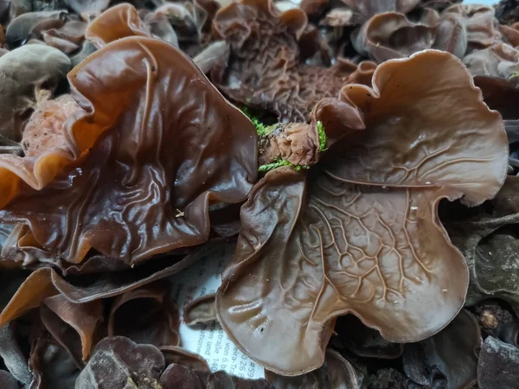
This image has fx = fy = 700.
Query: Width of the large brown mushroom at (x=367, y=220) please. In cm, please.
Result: 5.8cm
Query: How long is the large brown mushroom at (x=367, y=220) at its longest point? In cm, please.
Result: 9.0cm
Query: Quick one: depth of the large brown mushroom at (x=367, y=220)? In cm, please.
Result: 18.6cm
